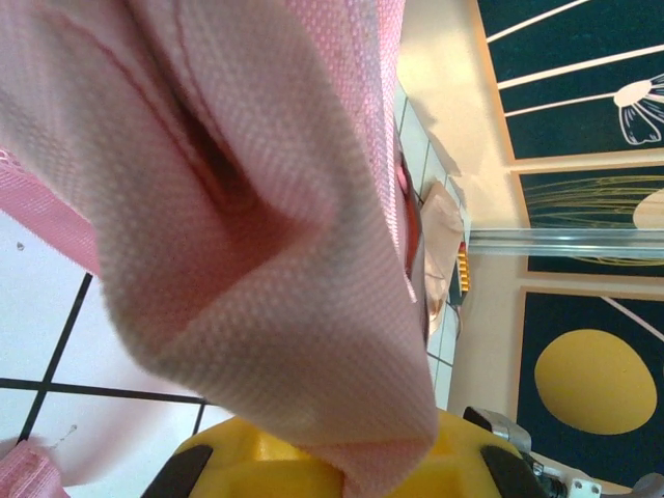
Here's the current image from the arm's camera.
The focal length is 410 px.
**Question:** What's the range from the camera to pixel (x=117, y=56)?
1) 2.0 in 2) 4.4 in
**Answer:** 1)

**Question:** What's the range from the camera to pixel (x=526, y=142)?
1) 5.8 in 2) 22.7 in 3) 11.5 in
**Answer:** 2)

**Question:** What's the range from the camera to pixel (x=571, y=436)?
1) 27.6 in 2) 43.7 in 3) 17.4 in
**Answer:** 1)

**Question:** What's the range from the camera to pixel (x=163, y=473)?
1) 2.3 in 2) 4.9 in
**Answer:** 1)

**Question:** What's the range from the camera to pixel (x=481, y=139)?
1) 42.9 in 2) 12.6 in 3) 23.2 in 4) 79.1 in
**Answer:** 3)

